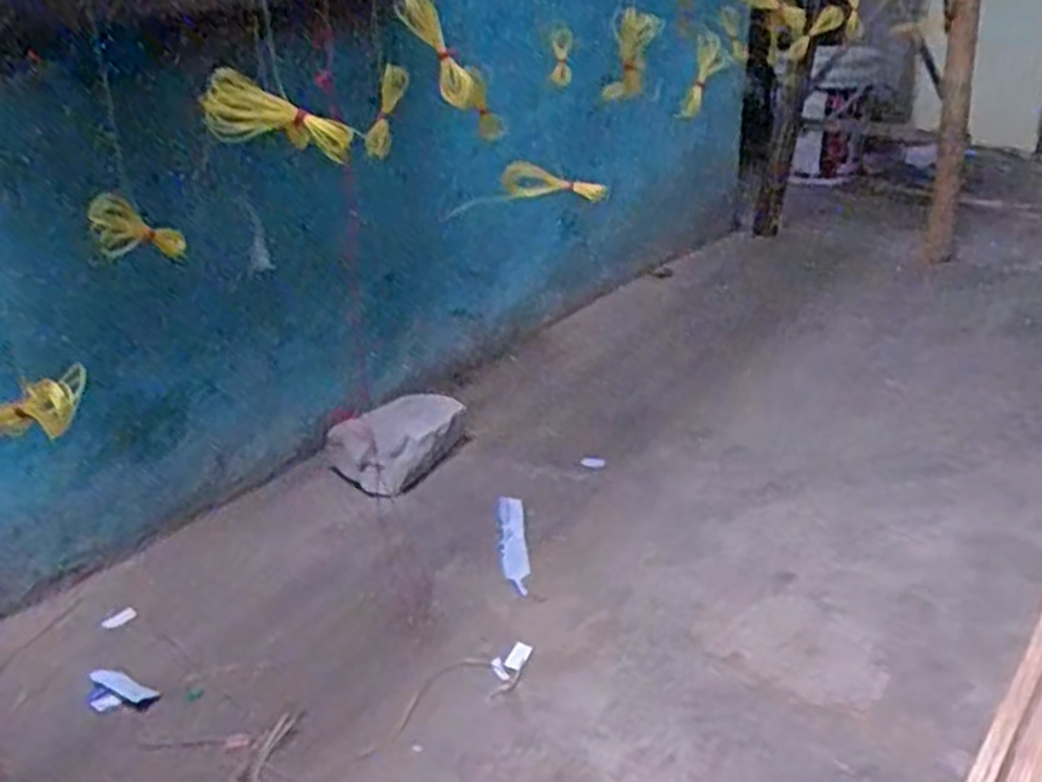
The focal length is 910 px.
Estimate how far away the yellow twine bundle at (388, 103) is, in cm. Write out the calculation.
Endpoints: (399, 66), (372, 157)
True size: about 10.1 cm
Size in the image = sqrt((399 - 372)^2 + (157 - 66)^2) = 95 px
Distance from the camera = focal length * true size / size in the image = 910 * 10.1 / 95 = 96.7 cm
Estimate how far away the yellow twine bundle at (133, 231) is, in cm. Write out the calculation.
Endpoints: (89, 202), (182, 258)
True size: about 8.9 cm
Size in the image = sqrt((182 - 89)^2 + (258 - 202)^2) = 109 px
Distance from the camera = focal length * true size / size in the image = 910 * 8.9 / 109 = 74.3 cm
